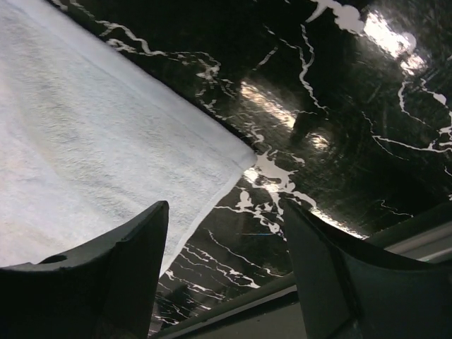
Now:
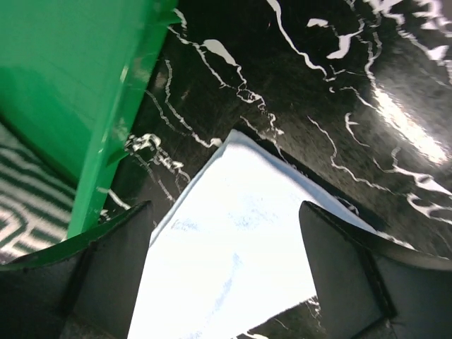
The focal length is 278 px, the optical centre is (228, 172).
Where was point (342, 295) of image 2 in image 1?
on the gripper
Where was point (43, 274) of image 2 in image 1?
on the gripper
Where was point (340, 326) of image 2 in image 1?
on the gripper
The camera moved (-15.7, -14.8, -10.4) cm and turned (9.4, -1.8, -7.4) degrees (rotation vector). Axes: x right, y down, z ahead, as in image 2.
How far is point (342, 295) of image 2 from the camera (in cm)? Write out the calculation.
Same point in image 1: it moves with the camera, so can't triangulate
Estimated depth ~ 9.6 cm
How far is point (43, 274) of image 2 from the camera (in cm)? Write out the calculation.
Same point in image 1: it moves with the camera, so can't triangulate
Estimated depth ~ 6.2 cm
